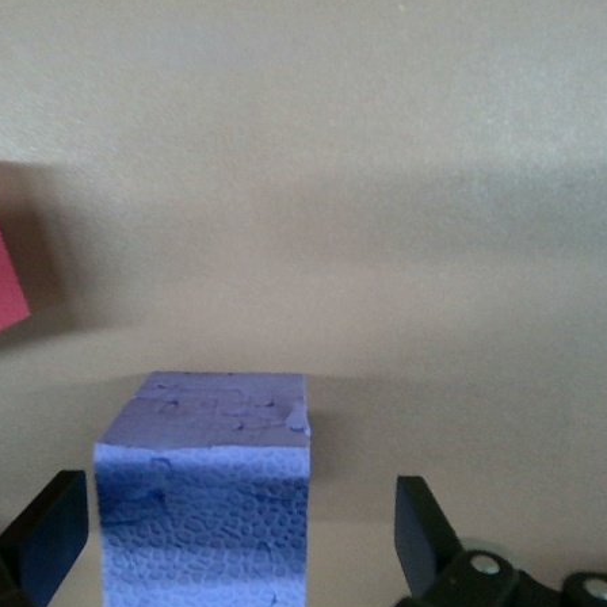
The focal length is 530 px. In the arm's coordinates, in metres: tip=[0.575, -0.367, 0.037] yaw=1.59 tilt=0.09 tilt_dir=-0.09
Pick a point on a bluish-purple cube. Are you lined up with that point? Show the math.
Bluish-purple cube: pixel (203, 461)
Where the gripper would land: (242, 502)
Error right in the image ≈ -0.008 m
Error up in the image ≈ 0.023 m
Image right, in the arm's axes = (cos(yaw), sin(yaw)) = (cos(1.59), sin(1.59)) = (-0.019, 1.000)
Image up, in the arm's axes = (-sin(yaw), cos(yaw)) = (-1.000, -0.019)
Move = error right * image right + error up * image up = -0.008 * (-0.019, 1.000) + 0.023 * (-1.000, -0.019) = (-0.023, -0.008) m
New position = tip + move = (0.575, -0.367) + (-0.023, -0.008) = (0.552, -0.375) m
Distance to move = sqrt((-0.023)^2 + (-0.008)^2) = 0.024 m
Lined up (within 0.02 m)? 0.024 >= 0.02, so no
